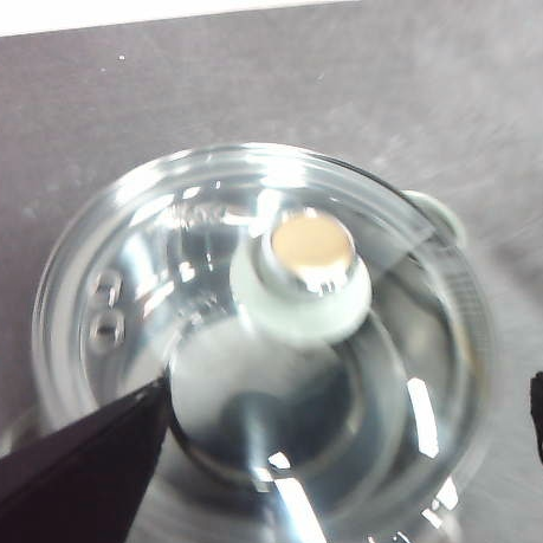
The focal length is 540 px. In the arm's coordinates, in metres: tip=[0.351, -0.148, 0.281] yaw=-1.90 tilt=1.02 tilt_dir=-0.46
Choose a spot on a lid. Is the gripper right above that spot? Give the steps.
Lid: at (308, 312)
Where the gripper would land: (286, 527)
Offset right in the image ≈ -0.002 m
Offset up in the image ≈ 0.085 m
Image right, in the arm's axes = (cos(yaw), sin(yaw)) = (cos(-1.90), sin(-1.90)) = (-0.323, -0.946)
Image up, in the arm's axes = (-sin(yaw), cos(yaw)) = (0.946, -0.323)
Move = offset right × image right + offset up × image up = -0.002 × (-0.323, -0.946) + 0.085 × (0.946, -0.323) = (0.081, -0.026) m
Target = tip + move = (0.351, -0.148) + (0.081, -0.026) = (0.432, -0.174) m
Distance to move = √(0.081² + (-0.026)²) = 0.085 m
Lined up (within 0.02 m)? 0.085 ≥ 0.02, so no
